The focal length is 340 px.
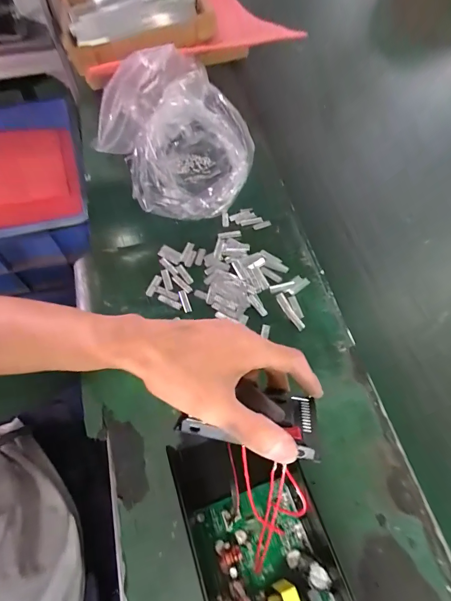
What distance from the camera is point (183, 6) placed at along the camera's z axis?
1.816ft

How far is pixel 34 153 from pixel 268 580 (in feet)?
2.609

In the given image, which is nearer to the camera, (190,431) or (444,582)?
(190,431)

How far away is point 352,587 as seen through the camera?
0.917 feet

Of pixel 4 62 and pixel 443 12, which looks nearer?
pixel 4 62

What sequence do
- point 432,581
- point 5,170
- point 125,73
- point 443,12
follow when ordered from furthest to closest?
1. point 443,12
2. point 5,170
3. point 125,73
4. point 432,581

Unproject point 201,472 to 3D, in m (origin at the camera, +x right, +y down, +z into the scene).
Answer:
(-0.023, 0.171, 0.327)

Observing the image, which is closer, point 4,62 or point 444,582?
point 444,582

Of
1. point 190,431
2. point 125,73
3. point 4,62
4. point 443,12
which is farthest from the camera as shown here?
point 443,12

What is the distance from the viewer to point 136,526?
0.985 ft

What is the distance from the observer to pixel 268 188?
68.3 centimetres

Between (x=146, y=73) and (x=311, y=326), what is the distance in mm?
389

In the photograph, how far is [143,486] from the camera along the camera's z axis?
316mm

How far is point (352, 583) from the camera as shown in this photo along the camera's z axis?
0.922ft

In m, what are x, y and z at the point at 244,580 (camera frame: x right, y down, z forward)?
(0.016, 0.232, 0.271)

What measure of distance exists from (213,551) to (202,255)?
0.320 meters

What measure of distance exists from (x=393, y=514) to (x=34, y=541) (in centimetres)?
37.2

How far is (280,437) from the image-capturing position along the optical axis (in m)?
0.201

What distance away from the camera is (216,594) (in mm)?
268

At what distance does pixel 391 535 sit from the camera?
0.297 meters

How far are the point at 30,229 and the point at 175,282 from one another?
0.367m

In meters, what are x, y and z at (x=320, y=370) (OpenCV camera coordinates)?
(0.103, 0.076, 0.367)

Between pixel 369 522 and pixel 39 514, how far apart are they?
0.352 m
